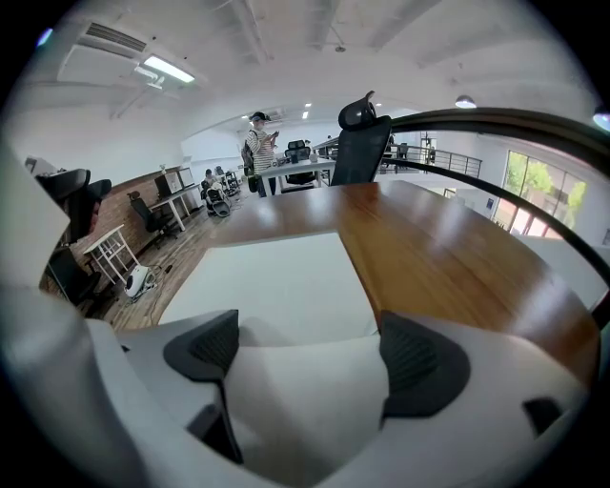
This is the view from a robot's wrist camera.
Tell me how far it is between the flat white paper notebook located at (277, 277) and pixel (361, 206).
A) 47.1 cm
B) 24.4 cm
B) 24.4 cm
What depth would a depth sensor at the camera report for pixel (333, 311)?
A) 23.5 cm
B) 33.9 cm
C) 11.3 cm
D) 16.3 cm
C) 11.3 cm
How far from the camera would you say the flat white paper notebook located at (277, 277) is?
A) 15.6 cm
B) 10.0 cm
A) 15.6 cm
Can you tell how far pixel (296, 224) is from the camera?
A) 53.0 cm
B) 105.3 cm
C) 26.6 cm
C) 26.6 cm
how far apart pixel (373, 187) and pixel (393, 235)
A) 162.7 cm
B) 92.5 cm
C) 52.6 cm
D) 29.9 cm
D) 29.9 cm
